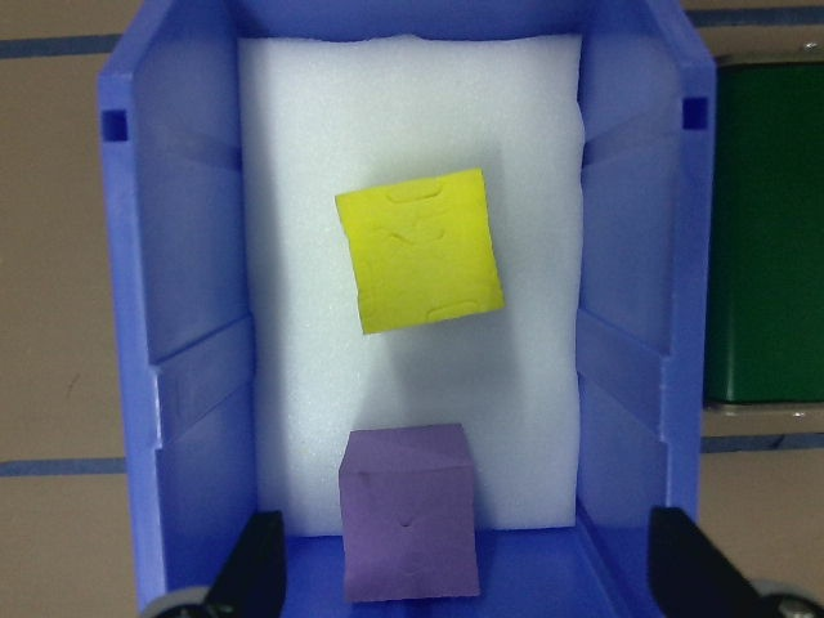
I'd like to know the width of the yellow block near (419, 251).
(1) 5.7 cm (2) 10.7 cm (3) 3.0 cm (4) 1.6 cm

(1)

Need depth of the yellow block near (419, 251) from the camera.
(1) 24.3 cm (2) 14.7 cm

(1)

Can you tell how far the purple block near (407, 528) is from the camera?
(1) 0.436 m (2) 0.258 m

(2)

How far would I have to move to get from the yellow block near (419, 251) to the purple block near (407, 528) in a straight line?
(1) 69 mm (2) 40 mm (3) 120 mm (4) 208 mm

(3)

